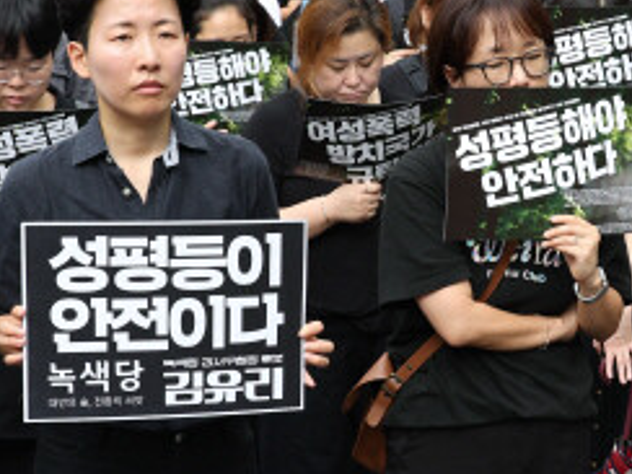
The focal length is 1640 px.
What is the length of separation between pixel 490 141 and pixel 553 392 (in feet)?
2.02

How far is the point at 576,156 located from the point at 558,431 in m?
0.63

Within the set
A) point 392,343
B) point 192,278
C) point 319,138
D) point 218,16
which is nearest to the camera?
point 192,278

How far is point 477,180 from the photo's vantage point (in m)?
3.39

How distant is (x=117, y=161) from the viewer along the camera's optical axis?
131 inches

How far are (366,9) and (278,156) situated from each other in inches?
19.1

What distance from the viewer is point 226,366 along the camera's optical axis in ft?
10.5

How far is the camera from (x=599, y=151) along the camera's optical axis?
3.48 m

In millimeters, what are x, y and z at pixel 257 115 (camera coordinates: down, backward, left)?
(-348, -4712, 166)

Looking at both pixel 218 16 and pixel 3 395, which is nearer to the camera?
pixel 3 395

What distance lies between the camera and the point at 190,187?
3.32 m

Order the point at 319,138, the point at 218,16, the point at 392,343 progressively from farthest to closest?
the point at 218,16 > the point at 319,138 > the point at 392,343

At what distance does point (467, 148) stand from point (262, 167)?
0.43 meters

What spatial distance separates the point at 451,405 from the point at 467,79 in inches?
28.9

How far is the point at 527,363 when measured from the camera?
3.62 metres

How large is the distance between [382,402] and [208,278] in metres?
0.70

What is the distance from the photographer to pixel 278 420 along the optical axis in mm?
4759

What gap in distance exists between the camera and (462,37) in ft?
12.0

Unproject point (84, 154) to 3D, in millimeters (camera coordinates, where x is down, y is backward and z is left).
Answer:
(-165, -3295, 460)

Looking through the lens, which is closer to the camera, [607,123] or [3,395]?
[607,123]

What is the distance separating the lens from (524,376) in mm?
3610

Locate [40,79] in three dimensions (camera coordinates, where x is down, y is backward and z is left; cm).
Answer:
(-43, -450, 75)

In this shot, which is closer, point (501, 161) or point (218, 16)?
point (501, 161)
